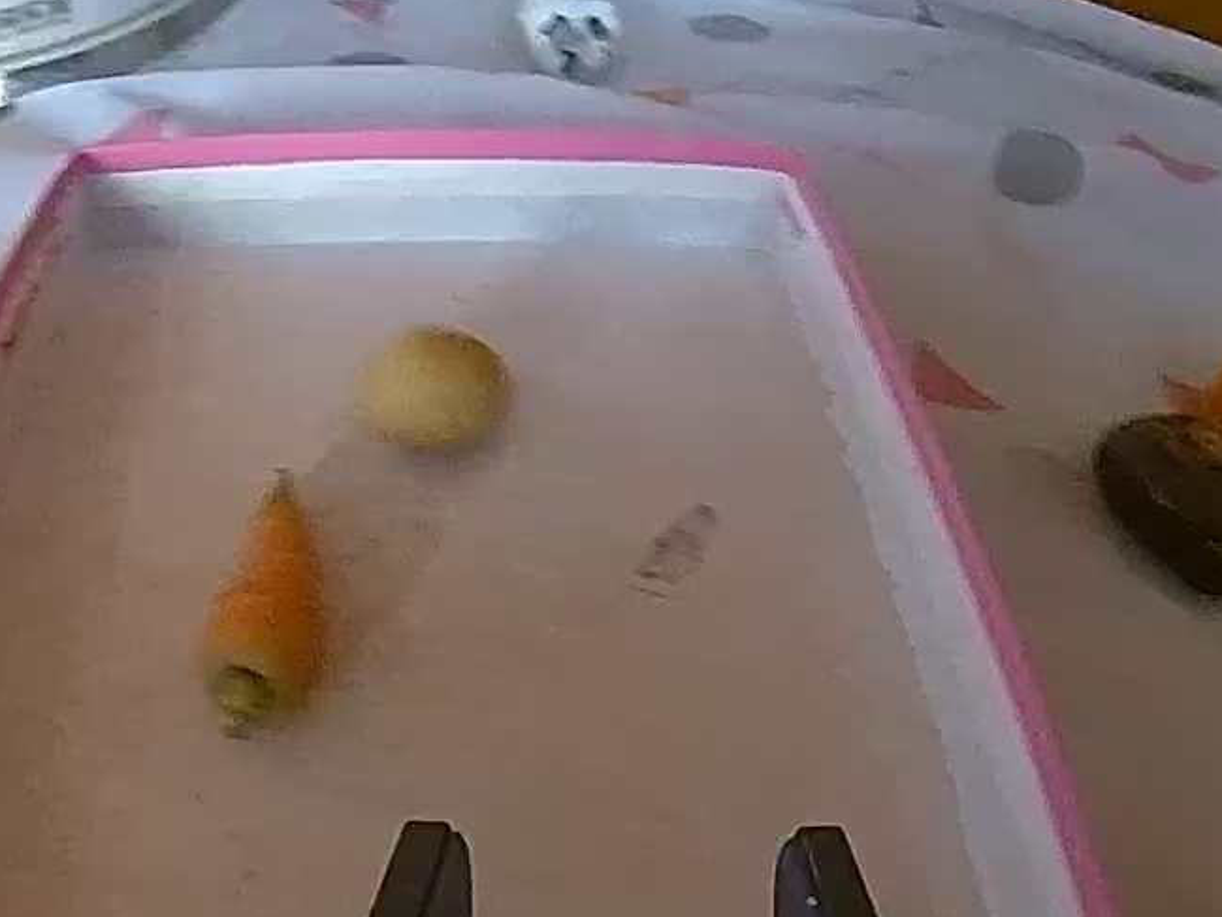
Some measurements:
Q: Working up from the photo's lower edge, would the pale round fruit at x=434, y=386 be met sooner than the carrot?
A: No
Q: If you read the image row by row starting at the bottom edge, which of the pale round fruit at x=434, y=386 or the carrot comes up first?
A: The carrot
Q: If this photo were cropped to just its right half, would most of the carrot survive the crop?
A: No
